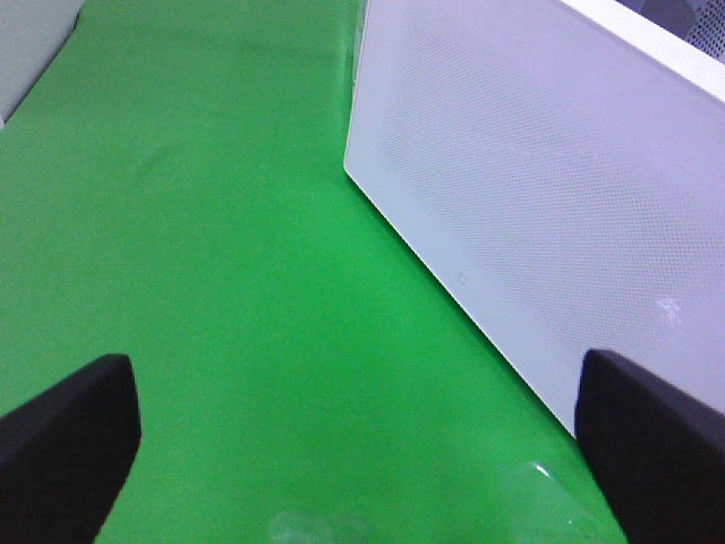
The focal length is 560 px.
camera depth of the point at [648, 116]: 187 mm
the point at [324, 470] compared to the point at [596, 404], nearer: The point at [596, 404]
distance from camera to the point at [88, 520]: 100 mm
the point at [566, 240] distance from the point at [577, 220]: 12 mm
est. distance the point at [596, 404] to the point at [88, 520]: 98 mm
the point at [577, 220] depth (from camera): 229 mm
